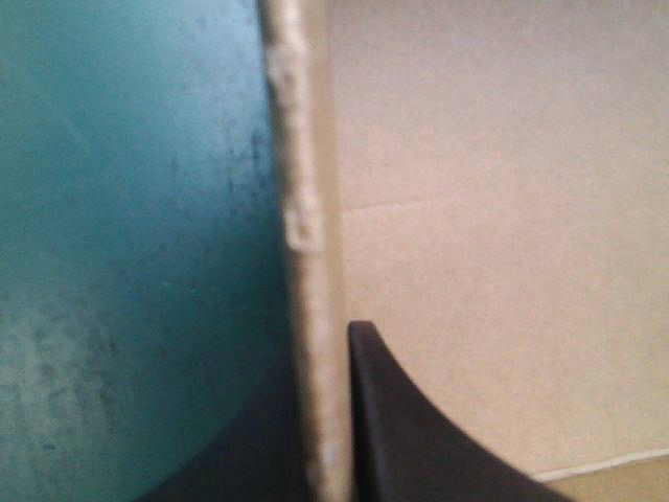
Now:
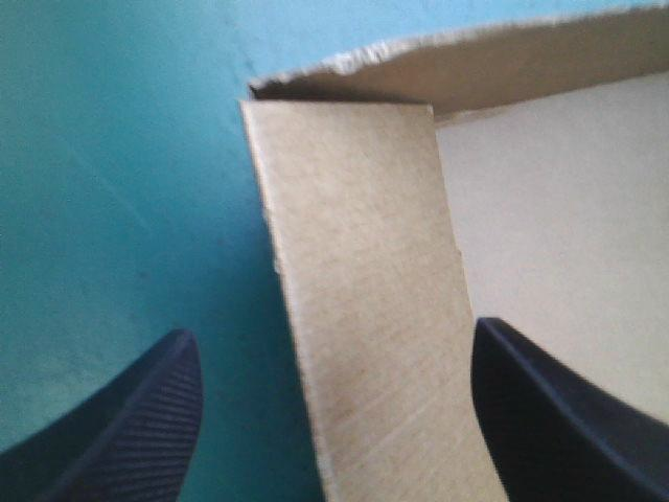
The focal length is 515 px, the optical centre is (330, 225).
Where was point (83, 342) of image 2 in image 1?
out of view
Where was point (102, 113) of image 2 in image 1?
out of view
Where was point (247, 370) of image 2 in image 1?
[186, 321]
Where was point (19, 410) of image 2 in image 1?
out of view
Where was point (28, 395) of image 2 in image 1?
out of view
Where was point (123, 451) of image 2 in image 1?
on the gripper
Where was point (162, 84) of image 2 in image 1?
out of view
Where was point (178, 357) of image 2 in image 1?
on the gripper
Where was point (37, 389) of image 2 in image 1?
out of view
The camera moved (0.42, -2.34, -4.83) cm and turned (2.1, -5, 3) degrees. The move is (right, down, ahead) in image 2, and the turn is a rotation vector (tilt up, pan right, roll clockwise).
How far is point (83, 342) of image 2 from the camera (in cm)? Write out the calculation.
Same point in image 1: out of view, so can't triangulate
Estimated depth ≈ 24.6 cm
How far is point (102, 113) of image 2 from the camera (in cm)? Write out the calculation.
Same point in image 1: out of view, so can't triangulate
Estimated depth ≈ 24.2 cm
